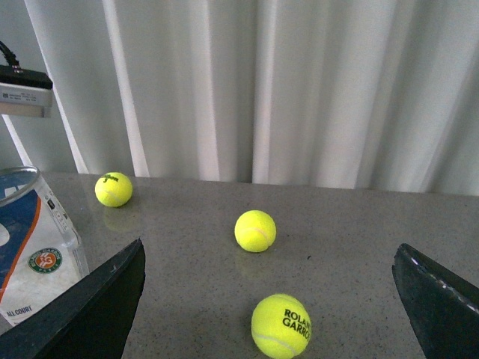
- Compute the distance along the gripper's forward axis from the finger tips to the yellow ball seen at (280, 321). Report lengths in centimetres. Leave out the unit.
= 12.7
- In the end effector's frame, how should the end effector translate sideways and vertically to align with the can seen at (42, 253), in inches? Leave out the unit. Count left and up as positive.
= [+7.0, -4.3]
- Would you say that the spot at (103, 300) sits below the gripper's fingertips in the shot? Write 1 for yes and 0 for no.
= 1
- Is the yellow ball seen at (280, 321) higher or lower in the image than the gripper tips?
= lower
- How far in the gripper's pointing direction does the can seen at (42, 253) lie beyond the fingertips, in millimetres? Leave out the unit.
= 113
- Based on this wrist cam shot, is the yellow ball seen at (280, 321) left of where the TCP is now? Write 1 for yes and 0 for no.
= 0
